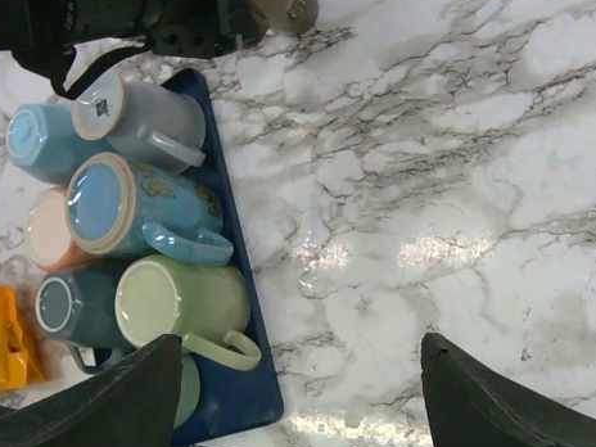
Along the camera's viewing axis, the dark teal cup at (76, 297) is 420 mm out.
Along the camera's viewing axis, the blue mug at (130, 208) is 394 mm out.
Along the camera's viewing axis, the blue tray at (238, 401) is 468 mm out.
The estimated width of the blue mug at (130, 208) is 72 mm.
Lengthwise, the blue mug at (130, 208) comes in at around 132 mm.
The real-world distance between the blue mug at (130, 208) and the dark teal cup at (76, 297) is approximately 93 mm.
